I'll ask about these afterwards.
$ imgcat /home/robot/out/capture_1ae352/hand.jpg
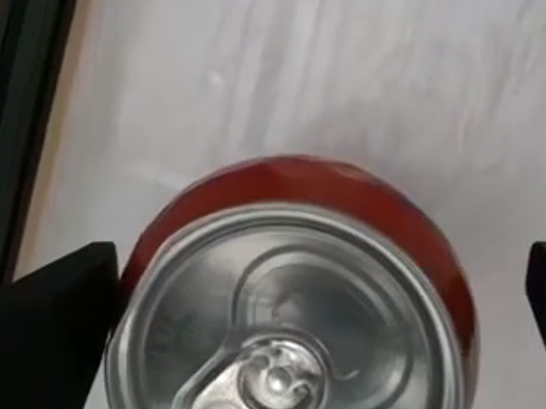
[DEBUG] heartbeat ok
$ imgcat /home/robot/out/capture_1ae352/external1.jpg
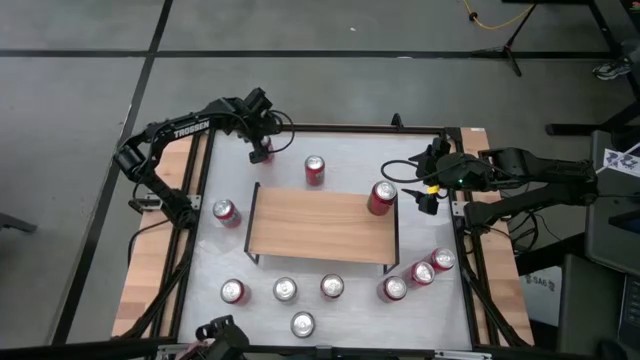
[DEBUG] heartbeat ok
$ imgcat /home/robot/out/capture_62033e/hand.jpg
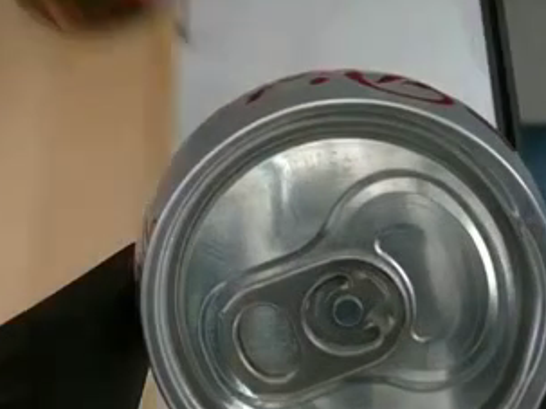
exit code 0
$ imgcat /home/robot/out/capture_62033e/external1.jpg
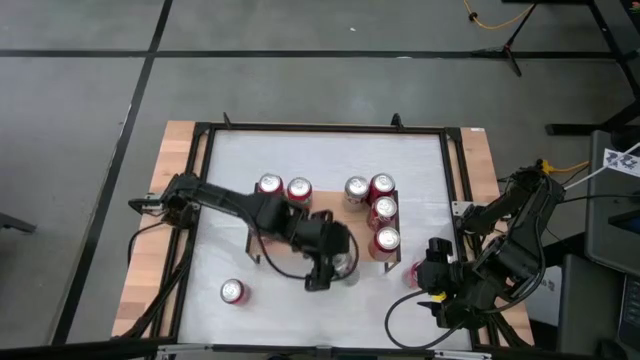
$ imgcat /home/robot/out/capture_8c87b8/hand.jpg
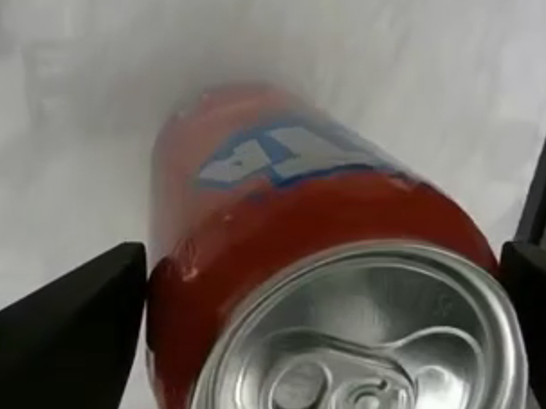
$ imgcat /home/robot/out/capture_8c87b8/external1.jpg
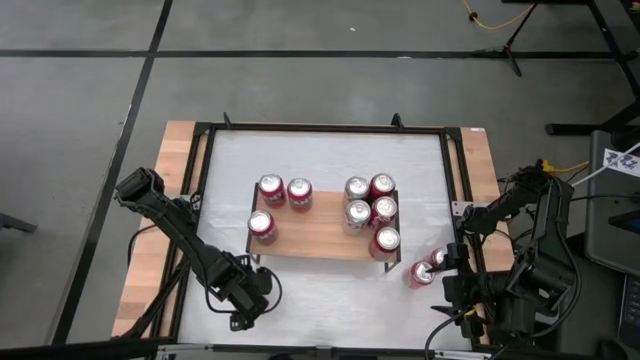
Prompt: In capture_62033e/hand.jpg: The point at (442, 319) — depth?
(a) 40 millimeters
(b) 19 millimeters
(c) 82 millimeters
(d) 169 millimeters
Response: c

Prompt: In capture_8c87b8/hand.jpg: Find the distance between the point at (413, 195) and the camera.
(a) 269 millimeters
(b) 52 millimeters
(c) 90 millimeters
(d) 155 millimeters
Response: c

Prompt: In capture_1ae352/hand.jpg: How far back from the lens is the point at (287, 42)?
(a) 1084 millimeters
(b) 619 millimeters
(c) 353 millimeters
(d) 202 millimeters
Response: d

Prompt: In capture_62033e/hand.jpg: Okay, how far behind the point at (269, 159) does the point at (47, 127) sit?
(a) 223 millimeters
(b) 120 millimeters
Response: b

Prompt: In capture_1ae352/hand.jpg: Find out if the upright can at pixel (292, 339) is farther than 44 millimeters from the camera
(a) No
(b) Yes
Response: b

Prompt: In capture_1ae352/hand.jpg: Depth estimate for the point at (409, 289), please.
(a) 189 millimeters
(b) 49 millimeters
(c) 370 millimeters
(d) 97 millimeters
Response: d

